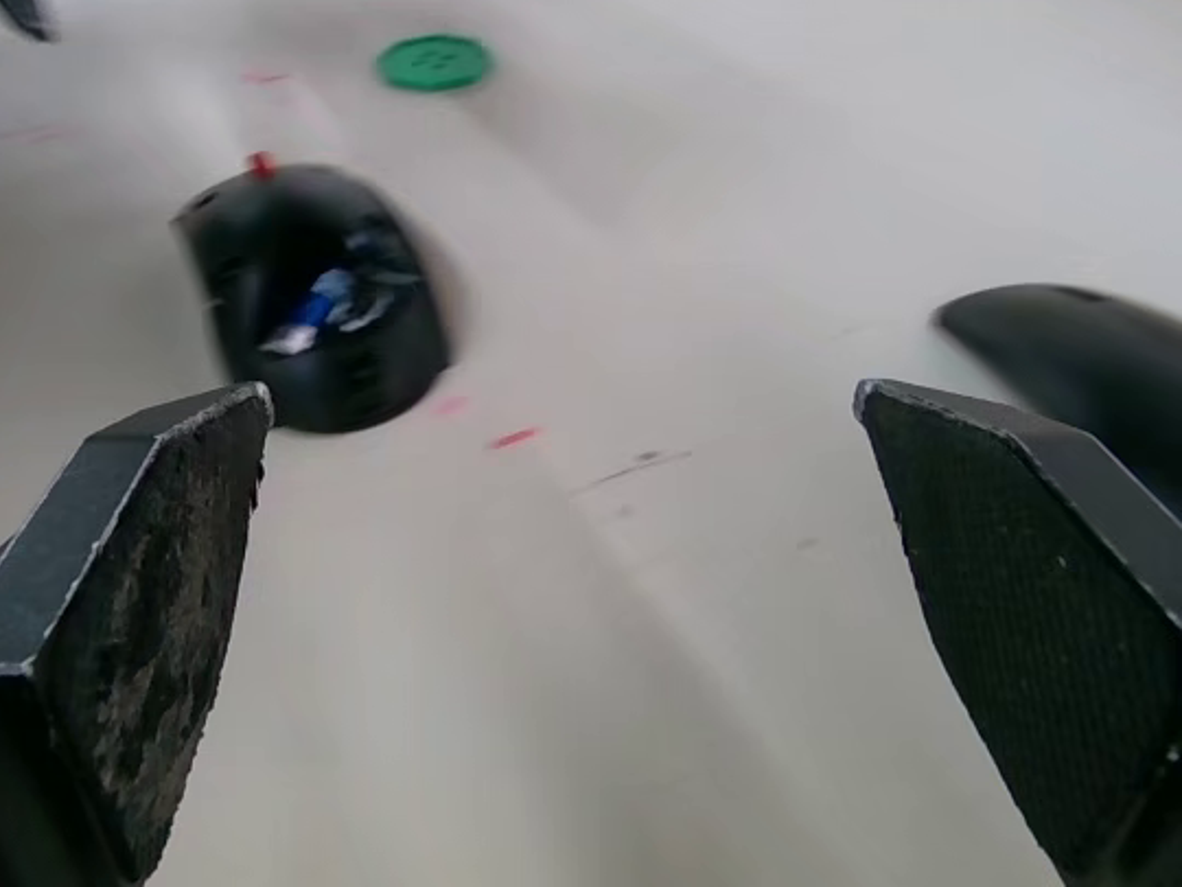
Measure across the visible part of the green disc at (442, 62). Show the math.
Real size ≈ 4.7 cm
Opposite edges: (378, 70), (491, 56)
Apparent size = sqrt((491 - 378)^2 + (70 - 56)^2) = 114 px
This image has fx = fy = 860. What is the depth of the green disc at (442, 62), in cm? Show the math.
Distance from the camera = focal length * real size / apparent size = 860 * 4.7 / 114 = 35.5 cm
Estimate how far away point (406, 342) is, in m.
0.213
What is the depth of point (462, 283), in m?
0.256
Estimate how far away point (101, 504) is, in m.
0.065
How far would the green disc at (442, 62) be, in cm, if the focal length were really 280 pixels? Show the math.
Distance from the camera = focal length * real size / apparent size = 280 * 4.7 / 114 = 11.5 cm
